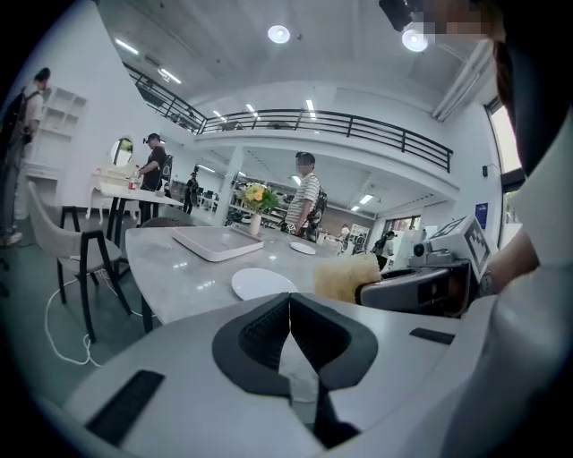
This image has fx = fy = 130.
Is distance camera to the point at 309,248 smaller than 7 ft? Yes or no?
yes

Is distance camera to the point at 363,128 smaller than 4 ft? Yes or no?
no

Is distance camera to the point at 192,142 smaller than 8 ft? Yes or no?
no

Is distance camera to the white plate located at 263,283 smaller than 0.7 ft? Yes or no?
no

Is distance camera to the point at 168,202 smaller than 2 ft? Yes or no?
no

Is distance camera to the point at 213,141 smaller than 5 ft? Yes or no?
no

